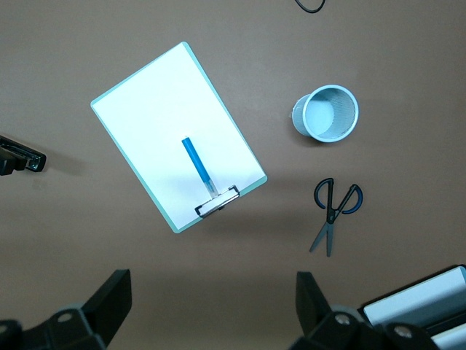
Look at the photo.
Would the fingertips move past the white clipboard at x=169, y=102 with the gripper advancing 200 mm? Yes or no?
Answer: no
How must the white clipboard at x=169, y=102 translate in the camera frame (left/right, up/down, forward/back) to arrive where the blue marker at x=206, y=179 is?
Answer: right 71 mm, down 147 mm, forward 11 mm
